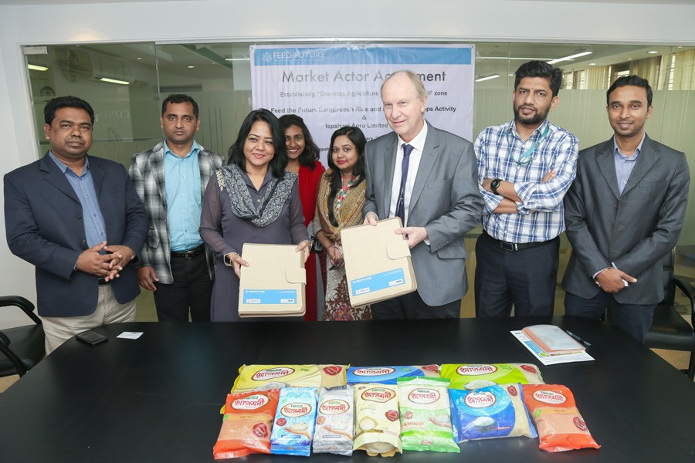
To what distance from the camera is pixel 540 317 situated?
2.07m

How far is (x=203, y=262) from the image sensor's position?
9.50ft

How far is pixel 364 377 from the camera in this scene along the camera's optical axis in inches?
58.0

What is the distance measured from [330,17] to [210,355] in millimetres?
3117

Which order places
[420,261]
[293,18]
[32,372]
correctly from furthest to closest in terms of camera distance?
[293,18] > [420,261] > [32,372]

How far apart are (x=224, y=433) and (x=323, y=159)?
310 cm

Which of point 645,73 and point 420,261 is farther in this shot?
point 645,73

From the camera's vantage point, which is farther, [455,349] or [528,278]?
[528,278]

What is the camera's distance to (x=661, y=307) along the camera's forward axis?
10.4 ft

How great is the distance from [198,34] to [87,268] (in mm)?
2392

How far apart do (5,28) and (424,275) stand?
4.11m

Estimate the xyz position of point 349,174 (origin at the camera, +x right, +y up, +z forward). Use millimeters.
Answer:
(13, 400, 3176)

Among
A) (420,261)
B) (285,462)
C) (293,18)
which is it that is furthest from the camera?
(293,18)

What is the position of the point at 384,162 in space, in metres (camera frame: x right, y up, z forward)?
(0.20, 0.37, 2.43)

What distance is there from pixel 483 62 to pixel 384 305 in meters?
2.70

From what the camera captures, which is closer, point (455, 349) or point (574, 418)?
point (574, 418)

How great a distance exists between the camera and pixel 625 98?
2.41 m

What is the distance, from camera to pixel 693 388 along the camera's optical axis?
146 cm

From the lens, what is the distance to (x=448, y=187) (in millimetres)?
2285

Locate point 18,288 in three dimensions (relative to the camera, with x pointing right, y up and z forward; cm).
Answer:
(-296, -51, 411)

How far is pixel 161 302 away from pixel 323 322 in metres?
1.37

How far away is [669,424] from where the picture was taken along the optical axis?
128 centimetres

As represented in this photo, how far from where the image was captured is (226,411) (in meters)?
1.30
